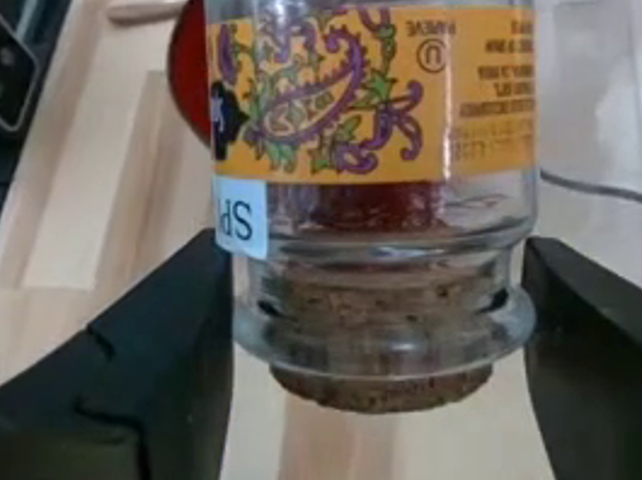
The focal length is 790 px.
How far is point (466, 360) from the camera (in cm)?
8.4
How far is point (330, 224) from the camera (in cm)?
8.4
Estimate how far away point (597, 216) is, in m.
0.298
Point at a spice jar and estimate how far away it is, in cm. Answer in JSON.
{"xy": [369, 10], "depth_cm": 8.1}
